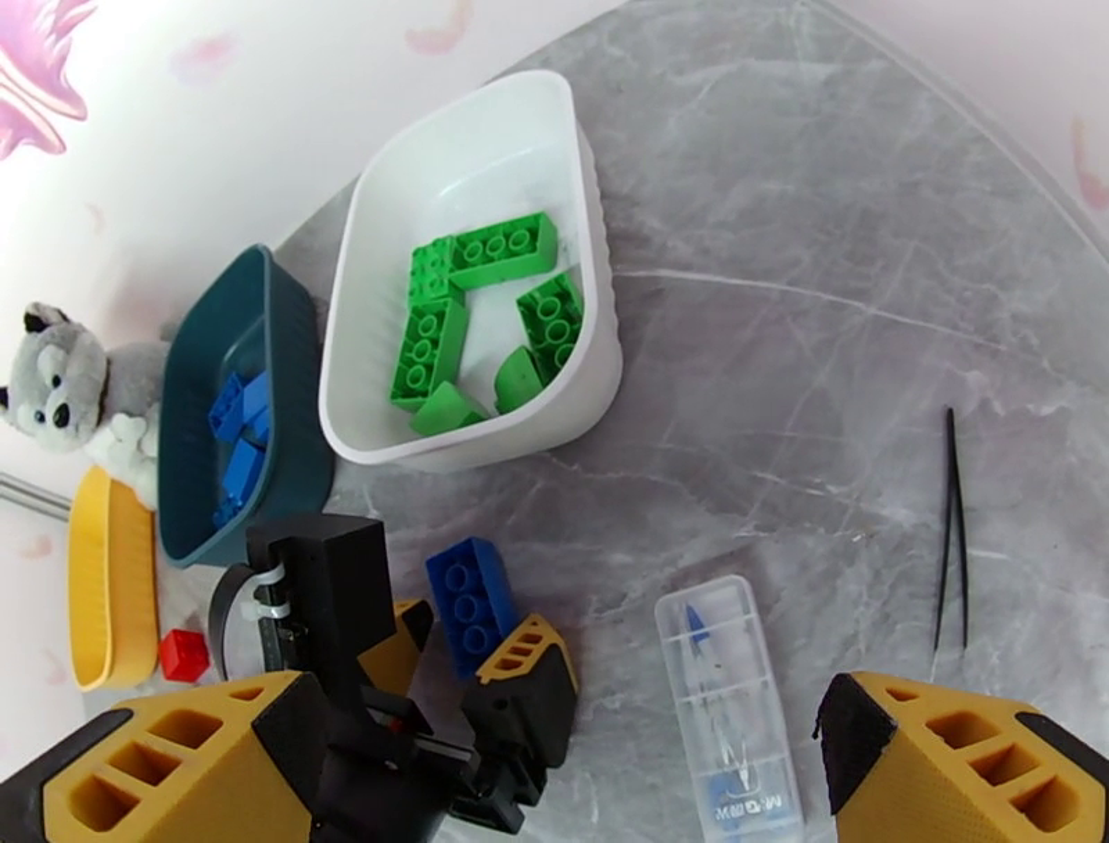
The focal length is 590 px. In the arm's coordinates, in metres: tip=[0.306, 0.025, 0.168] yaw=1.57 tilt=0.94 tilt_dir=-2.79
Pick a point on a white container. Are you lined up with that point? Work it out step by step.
White container: at (714, 648)
Spot straight below the gripper: (730, 670)
Gap right in the image: about -0.007 m
Gap up in the image: about 0.009 m
Image right, in the arm's axes = (cos(yaw), sin(yaw)) = (cos(1.57), sin(1.57)) = (0.001, 1.000)
Image up, in the arm's axes = (-sin(yaw), cos(yaw)) = (-1.000, 0.001)
Move = gap right * image right + gap up * image up = -0.007 * (0.001, 1.000) + 0.009 * (-1.000, 0.001) = (-0.009, -0.007) m
Goal = tip + move = (0.306, 0.025) + (-0.009, -0.007) = (0.297, 0.018) m
Distance to move = sqrt((-0.009)^2 + (-0.007)^2) = 0.011 m
Lined up (within 0.02 m)? 0.011 < 0.02, so yes
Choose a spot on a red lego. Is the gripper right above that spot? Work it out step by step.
Red lego: at (182, 653)
Spot straight below the gripper: (730, 670)
Gap right in the image: about -0.403 m
Gap up in the image: about -0.021 m (measured parallel to the ground, though from here the point appears above the landing spot)
Image right, in the arm's axes = (cos(yaw), sin(yaw)) = (cos(1.57), sin(1.57)) = (0.001, 1.000)
Image up, in the arm's axes = (-sin(yaw), cos(yaw)) = (-1.000, 0.001)
Move = gap right * image right + gap up * image up = -0.403 * (0.001, 1.000) + (-0.021) * (-1.000, 0.001) = (0.021, -0.403) m
Goal = tip + move = (0.306, 0.025) + (0.021, -0.403) = (0.327, -0.378) m
Distance to move = sqrt(0.021^2 + (-0.403)^2) = 0.404 m
Lined up (within 0.02 m)? 0.404 >= 0.02, so no
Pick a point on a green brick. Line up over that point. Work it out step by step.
Green brick: at (433, 340)
Spot straight below the gripper: (730, 670)
Gap right in the image: about -0.155 m
Gap up in the image: about 0.183 m
Image right, in the arm's axes = (cos(yaw), sin(yaw)) = (cos(1.57), sin(1.57)) = (0.001, 1.000)
Image up, in the arm's axes = (-sin(yaw), cos(yaw)) = (-1.000, 0.001)
Move = gap right * image right + gap up * image up = -0.155 * (0.001, 1.000) + 0.183 * (-1.000, 0.001) = (-0.183, -0.155) m
Goal = tip + move = (0.306, 0.025) + (-0.183, -0.155) = (0.123, -0.130) m
Distance to move = sqrt((-0.183)^2 + (-0.155)^2) = 0.240 m
Lined up before moving (within 0.02 m)? 0.240 >= 0.02, so no
